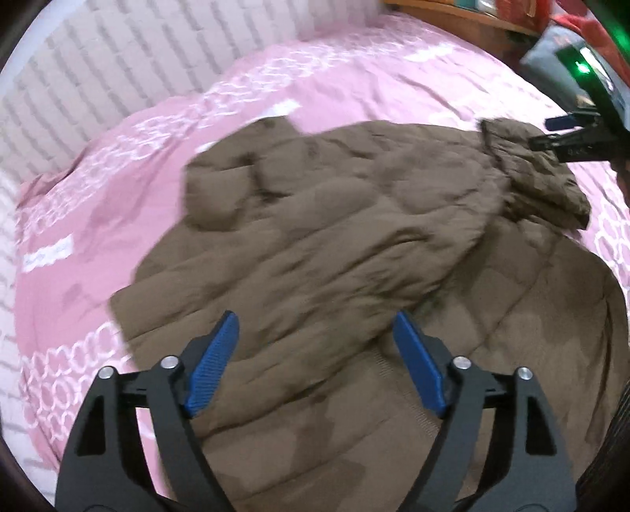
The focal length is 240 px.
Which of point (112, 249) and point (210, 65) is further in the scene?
point (210, 65)

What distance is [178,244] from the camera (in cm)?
28.3

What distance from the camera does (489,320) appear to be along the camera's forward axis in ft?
0.579

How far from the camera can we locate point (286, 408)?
8.07 inches

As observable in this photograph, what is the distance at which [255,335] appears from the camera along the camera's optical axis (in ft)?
0.687

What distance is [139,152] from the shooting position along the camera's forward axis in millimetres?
378

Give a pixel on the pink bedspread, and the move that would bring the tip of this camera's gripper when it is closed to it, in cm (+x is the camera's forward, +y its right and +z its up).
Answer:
(334,78), offset (27.2, 4.3, 38.9)

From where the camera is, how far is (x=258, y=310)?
21.6 centimetres

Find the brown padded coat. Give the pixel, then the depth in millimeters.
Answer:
(354,236), 227 millimeters

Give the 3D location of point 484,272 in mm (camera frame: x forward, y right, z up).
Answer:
(204, 175, -20)

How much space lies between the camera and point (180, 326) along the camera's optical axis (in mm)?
232

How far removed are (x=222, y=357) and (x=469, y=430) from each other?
8.5 cm

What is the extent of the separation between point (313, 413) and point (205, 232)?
9.53 inches

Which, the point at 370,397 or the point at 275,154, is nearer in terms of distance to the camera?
the point at 370,397

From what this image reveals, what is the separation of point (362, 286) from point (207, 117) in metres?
0.441

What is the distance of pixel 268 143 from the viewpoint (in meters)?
0.333

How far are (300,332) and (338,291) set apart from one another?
51mm

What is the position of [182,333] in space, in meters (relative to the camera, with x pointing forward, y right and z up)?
(0.230, -0.145, -0.089)
